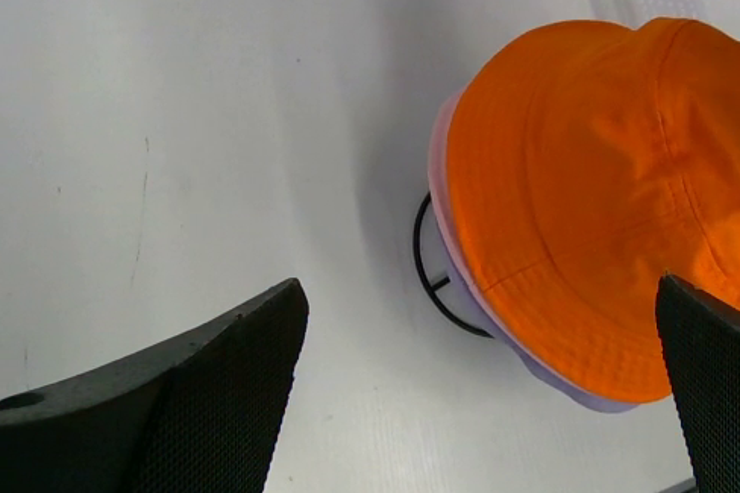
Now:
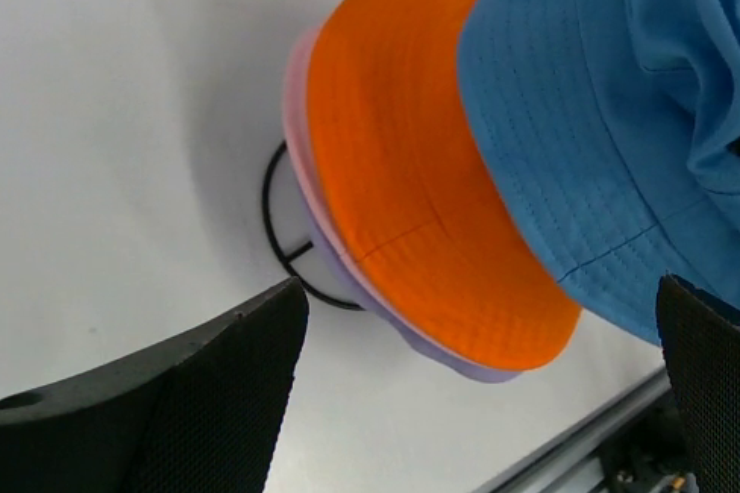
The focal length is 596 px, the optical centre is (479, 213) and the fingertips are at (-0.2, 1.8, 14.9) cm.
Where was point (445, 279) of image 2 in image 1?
[557, 313]
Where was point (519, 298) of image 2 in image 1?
[627, 333]
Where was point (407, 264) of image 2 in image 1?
[525, 297]
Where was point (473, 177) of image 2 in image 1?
[585, 222]
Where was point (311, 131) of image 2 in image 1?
[449, 181]
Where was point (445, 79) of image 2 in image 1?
[560, 138]
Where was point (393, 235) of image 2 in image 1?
[513, 271]
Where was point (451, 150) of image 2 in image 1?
[564, 198]
